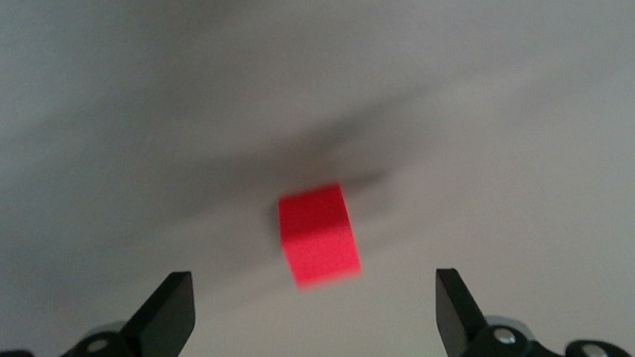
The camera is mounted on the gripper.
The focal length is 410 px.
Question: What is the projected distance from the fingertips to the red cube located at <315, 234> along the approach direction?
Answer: That'd be 4.0 cm.

